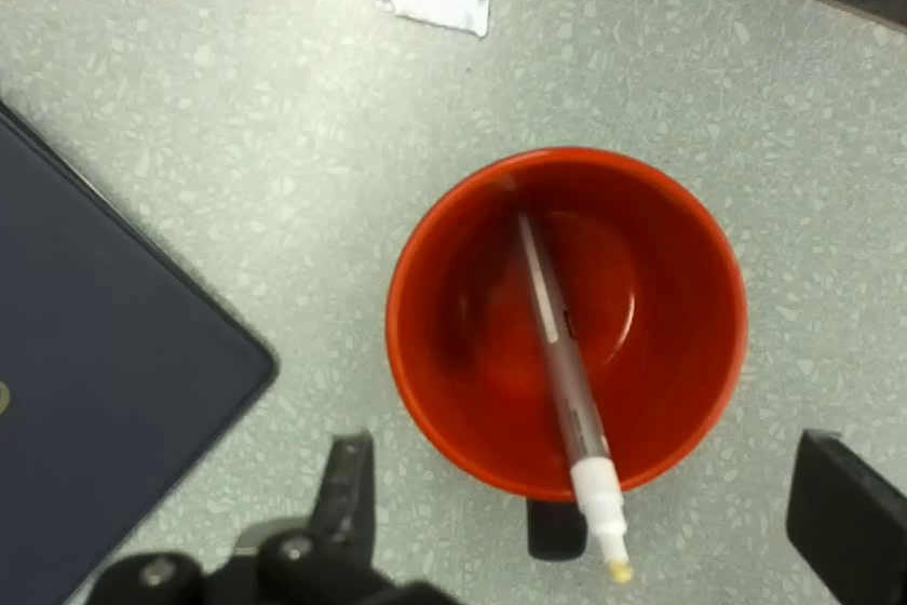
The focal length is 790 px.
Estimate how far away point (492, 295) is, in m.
0.281
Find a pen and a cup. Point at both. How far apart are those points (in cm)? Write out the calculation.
Pen: at (569, 380), depth ≈ 22.9 cm
Cup: at (435, 322), depth ≈ 25.5 cm
Gap across the image ≈ 4.3 cm
Depth gap = 25.5 - 22.9 = 2.6 cm
Distance = √(gap across the image² + depth gap²) = √(4.3² + 2.6²) = 5.0 cm
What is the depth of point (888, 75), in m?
0.257
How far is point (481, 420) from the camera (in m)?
0.245
